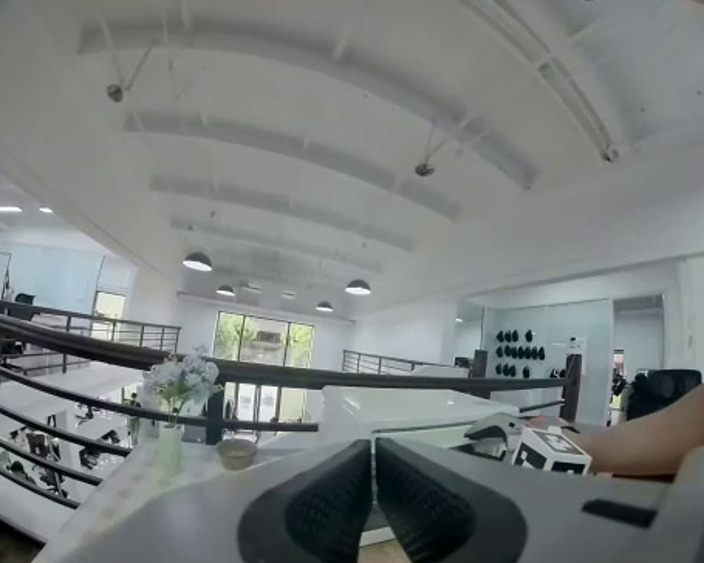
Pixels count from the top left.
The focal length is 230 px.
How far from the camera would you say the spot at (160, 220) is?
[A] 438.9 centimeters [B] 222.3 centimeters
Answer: [A] 438.9 centimeters
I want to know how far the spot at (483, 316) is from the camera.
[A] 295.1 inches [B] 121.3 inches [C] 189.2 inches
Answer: [C] 189.2 inches
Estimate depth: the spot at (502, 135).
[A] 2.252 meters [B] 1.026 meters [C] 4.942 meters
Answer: [A] 2.252 meters
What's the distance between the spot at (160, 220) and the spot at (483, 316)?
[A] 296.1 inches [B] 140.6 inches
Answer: [A] 296.1 inches
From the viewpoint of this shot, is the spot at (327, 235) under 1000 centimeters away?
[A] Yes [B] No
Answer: [A] Yes
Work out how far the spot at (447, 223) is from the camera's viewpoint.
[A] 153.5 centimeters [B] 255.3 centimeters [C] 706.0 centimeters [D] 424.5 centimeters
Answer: [D] 424.5 centimeters
